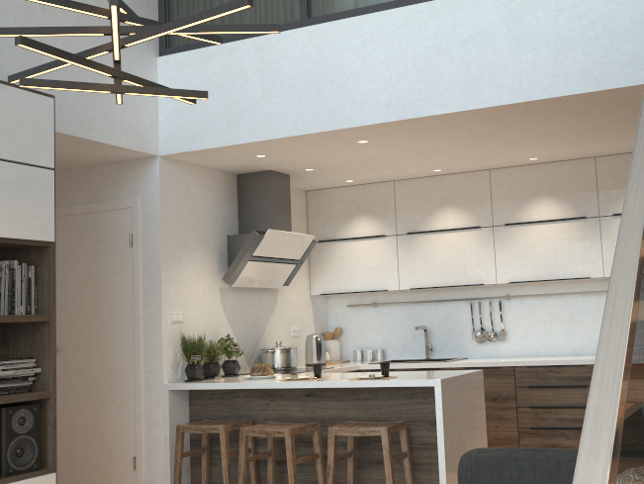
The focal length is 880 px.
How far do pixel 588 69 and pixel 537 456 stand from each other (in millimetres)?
2299

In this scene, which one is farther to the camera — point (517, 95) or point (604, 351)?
point (517, 95)

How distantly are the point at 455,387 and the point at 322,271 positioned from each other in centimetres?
275

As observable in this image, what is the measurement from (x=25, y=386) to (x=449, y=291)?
397 cm

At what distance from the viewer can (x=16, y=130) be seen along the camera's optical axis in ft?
15.0

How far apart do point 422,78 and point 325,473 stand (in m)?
2.54

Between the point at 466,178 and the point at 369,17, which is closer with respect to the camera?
the point at 369,17

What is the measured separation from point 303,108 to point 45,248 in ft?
5.97

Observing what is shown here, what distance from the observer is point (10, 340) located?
482 centimetres

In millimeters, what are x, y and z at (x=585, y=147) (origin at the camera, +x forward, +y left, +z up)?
(6364, -1944, 694)

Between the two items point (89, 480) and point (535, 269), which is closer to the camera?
point (89, 480)

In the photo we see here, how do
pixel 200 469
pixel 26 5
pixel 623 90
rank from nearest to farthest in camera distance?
pixel 623 90 < pixel 26 5 < pixel 200 469

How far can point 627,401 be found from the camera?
2.47 feet

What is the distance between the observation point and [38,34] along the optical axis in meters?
2.94

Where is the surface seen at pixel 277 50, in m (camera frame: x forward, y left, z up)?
(5.72, 0.29, 1.24)

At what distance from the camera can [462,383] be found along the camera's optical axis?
17.6 feet

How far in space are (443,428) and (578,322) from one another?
8.13 feet

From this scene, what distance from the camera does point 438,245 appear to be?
7.31m

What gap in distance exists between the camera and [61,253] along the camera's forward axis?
6468 millimetres

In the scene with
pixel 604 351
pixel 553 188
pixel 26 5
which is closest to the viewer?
pixel 604 351

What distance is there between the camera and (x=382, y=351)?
776 centimetres

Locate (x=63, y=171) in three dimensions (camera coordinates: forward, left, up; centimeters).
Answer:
(652, 188, 51)

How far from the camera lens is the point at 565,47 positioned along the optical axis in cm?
482
